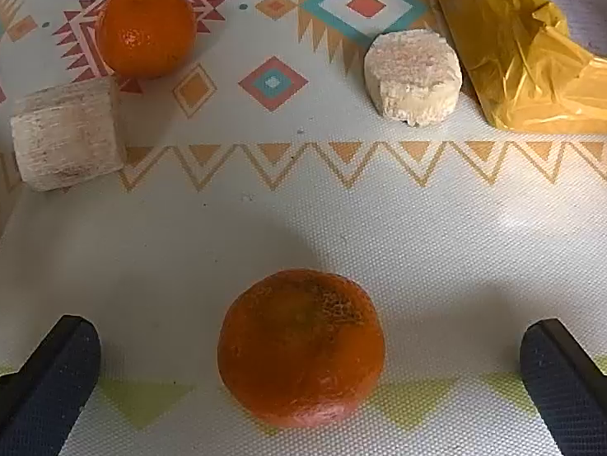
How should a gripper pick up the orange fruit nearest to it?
Close the fingers gently around its sides so the fruit isn't squashed or bruised.

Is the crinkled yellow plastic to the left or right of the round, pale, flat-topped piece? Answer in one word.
Right

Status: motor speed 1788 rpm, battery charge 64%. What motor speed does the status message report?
1788 rpm

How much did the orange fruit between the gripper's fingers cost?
Can't tell from the photo.

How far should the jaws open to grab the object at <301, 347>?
3.2 cm

